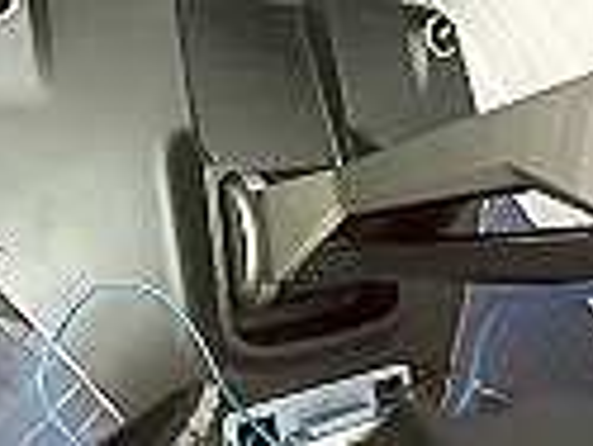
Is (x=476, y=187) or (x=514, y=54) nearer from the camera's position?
(x=476, y=187)

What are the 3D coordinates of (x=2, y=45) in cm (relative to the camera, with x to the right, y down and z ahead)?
(-25.6, -15.6, 35.3)

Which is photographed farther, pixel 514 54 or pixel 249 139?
pixel 514 54

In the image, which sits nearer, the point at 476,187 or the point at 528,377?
the point at 476,187

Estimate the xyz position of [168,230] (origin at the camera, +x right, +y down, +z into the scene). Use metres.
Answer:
(-0.119, 0.007, 0.388)

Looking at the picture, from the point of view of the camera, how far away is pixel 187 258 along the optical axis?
0.386 metres

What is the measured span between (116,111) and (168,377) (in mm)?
250

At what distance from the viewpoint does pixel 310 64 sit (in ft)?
1.799

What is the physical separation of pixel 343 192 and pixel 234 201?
123 millimetres

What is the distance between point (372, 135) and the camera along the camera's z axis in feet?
1.722

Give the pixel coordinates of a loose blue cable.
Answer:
(116, 282)

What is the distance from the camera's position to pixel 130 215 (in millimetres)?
375

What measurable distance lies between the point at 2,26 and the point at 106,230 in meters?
0.200

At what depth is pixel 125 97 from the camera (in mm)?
397

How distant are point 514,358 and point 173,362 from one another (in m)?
0.938

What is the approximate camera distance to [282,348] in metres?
0.393

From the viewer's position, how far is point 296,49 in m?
0.546

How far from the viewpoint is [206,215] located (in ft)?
1.225
